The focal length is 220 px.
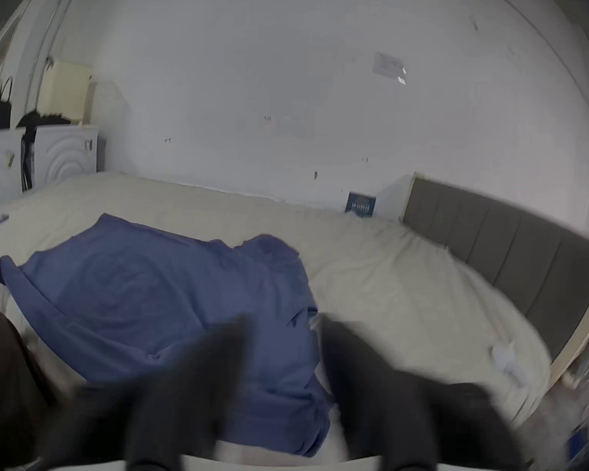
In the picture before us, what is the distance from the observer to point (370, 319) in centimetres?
40.5

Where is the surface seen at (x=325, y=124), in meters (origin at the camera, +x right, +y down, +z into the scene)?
(0.184, -0.637, 1.145)

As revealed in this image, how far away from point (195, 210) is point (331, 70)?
3.552ft

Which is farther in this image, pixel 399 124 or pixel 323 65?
pixel 399 124

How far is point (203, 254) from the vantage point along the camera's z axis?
1.582 feet

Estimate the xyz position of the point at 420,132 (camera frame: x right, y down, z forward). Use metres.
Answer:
(0.805, -0.635, 1.127)

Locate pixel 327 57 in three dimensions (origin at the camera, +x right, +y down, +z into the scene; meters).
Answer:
(0.208, -1.038, 0.993)

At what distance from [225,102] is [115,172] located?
89.3 cm

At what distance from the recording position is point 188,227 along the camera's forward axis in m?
0.622

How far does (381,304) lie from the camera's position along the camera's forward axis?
0.456 metres

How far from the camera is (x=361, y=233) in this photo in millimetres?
876

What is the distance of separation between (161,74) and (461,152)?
211.7 cm

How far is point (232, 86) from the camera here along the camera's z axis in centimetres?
106.3

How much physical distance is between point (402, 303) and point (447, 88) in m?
1.472

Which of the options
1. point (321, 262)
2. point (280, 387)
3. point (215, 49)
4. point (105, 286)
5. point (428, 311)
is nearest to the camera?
point (280, 387)

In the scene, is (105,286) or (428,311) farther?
(428,311)

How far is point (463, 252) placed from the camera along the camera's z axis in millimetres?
666

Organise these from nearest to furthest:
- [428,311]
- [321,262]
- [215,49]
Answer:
[428,311]
[321,262]
[215,49]

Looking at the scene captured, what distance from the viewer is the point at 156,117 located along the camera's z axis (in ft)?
3.663

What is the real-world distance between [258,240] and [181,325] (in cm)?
30.6

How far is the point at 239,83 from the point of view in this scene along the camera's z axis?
105.7 centimetres

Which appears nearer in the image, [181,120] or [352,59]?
[352,59]
